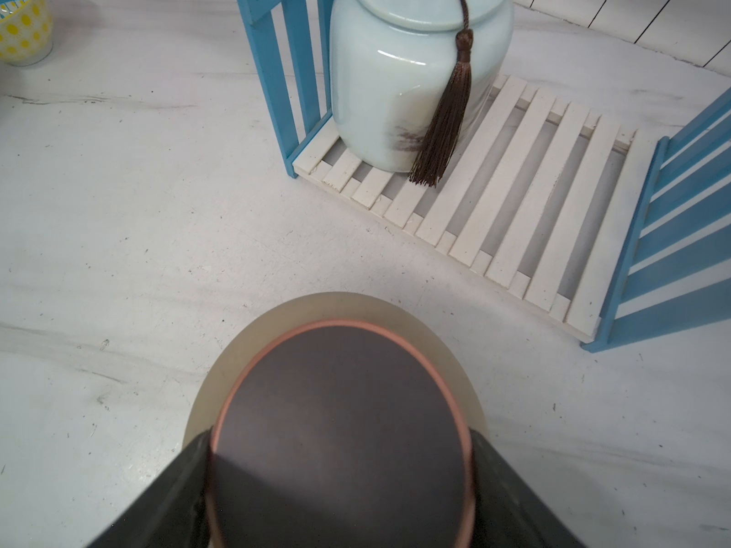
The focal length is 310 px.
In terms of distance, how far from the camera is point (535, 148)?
1.051 feet

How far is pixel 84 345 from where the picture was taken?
0.735ft

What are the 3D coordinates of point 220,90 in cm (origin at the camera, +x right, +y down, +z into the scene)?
(-16.5, -19.4, 33.4)

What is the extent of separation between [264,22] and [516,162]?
0.788ft

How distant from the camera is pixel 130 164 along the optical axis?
290 mm

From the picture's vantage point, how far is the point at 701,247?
205mm

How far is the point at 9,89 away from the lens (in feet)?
1.044

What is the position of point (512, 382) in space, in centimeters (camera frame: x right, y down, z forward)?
(10.8, 7.6, 23.9)

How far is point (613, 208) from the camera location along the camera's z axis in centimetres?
28.8

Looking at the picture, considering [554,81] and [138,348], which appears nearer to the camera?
[138,348]

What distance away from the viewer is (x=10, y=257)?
0.246 m

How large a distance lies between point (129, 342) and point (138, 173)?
16.0 cm

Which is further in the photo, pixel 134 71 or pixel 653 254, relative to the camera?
pixel 134 71

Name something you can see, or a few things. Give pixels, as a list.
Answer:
- tan canister [325,308]

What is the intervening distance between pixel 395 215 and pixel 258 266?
12.8 centimetres

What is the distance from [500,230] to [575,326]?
0.092 m

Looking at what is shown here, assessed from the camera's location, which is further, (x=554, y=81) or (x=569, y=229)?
(x=554, y=81)

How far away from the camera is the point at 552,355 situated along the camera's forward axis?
24.9cm
